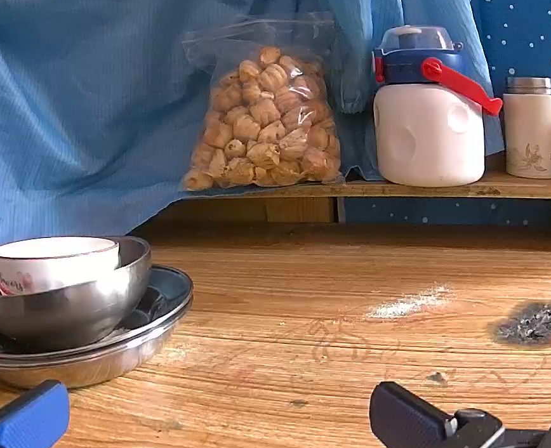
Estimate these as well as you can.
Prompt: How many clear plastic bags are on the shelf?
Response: There is one clear plastic bag on the shelf.

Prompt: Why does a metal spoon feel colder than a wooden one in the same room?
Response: Metal conducts heat away from your hand faster than wood does, so it feels colder.

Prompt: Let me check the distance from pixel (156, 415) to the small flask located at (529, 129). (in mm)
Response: 440 millimeters

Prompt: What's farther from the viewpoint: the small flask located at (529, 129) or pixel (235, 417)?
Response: the small flask located at (529, 129)

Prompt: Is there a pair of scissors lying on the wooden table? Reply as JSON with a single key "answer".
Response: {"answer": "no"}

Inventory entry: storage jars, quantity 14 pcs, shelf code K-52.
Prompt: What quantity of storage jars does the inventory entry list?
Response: The entry lists 14 pcs of storage jars.

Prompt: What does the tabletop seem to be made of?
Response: Wood, or a wood-look surface.

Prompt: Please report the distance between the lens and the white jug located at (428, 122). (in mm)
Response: 407 millimeters

